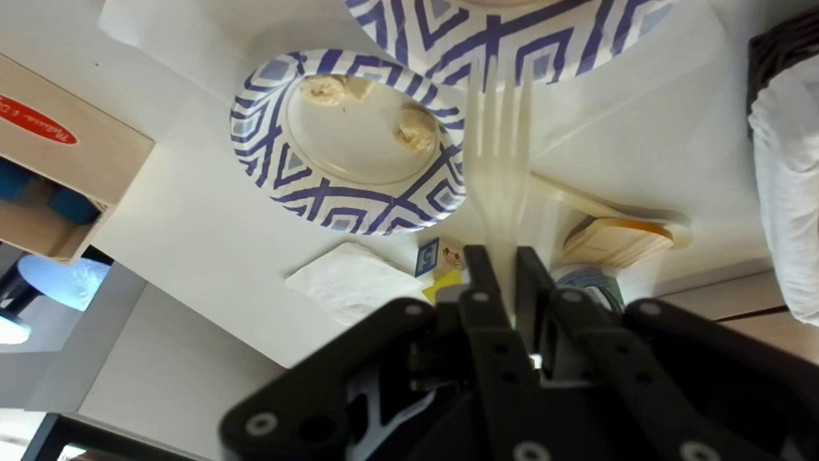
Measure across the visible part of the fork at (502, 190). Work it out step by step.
True size ≈ 2.3 cm
Edge pixels: (466, 189), (526, 191)
Size in pixels = √((526 - 466)² + (191 - 189)²) = 60 px
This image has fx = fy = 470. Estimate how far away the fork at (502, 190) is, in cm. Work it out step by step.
Distance = focal length · true size / size in pixels = 470 · 2.3 / 60 = 18.0 cm
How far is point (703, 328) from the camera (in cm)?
11.2
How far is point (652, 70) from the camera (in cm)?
25.3
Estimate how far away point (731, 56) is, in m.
0.24
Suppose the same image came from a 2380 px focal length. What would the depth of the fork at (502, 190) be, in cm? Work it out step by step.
Distance = focal length · true size / size in pixels = 2380 · 2.3 / 60 = 91.2 cm
